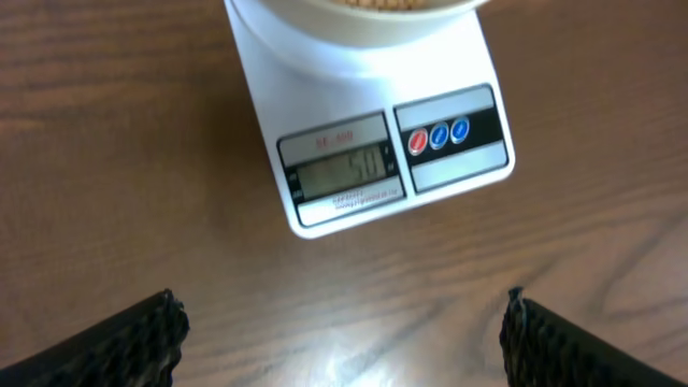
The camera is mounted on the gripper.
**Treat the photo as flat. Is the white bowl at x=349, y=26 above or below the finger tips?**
Above.

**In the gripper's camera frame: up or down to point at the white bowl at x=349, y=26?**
Up.

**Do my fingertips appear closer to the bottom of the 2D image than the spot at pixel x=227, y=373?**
No.

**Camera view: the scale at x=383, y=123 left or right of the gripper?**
Right.

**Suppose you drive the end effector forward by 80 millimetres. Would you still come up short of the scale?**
Yes.

